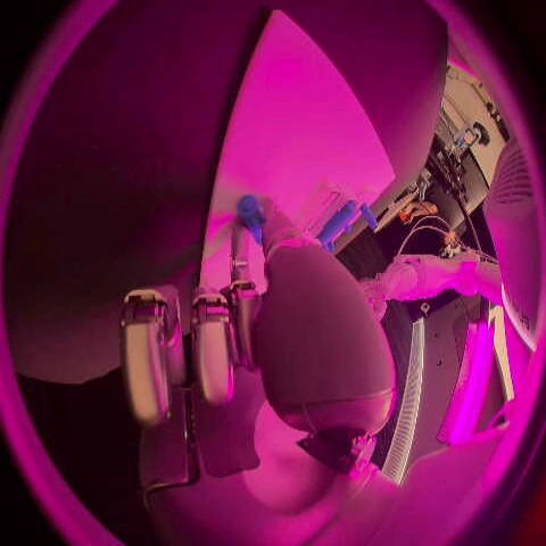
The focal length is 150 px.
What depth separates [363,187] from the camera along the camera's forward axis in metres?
0.20

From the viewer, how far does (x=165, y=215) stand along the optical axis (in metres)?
0.08

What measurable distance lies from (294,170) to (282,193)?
2.1cm

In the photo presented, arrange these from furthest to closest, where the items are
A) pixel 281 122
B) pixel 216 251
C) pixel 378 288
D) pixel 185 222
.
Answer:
pixel 378 288 → pixel 216 251 → pixel 185 222 → pixel 281 122

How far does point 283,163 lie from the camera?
0.10 m

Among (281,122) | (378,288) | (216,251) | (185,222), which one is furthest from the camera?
(378,288)

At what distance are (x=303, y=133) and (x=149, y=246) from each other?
12.1 cm

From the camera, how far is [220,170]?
7.5 cm

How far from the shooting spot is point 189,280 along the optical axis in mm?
155

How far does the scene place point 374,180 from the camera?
20.8 centimetres

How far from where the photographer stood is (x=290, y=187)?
12.1cm

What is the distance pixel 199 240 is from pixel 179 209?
36 mm

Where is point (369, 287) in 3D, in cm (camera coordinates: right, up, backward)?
(30.3, -3.7, -40.8)

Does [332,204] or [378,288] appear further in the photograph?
[378,288]

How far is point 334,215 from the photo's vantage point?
0.17m

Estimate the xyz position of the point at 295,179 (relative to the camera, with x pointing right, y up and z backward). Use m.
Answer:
(0.021, 0.061, -0.115)

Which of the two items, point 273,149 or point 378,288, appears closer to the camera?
point 273,149

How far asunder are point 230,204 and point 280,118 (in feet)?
0.18

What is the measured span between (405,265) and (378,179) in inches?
11.34

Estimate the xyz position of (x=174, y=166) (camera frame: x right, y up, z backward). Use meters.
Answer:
(-0.048, 0.043, -0.062)

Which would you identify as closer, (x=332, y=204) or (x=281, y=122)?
(x=281, y=122)

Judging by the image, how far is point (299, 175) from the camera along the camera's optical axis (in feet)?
0.38

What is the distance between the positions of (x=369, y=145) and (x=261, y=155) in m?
0.13
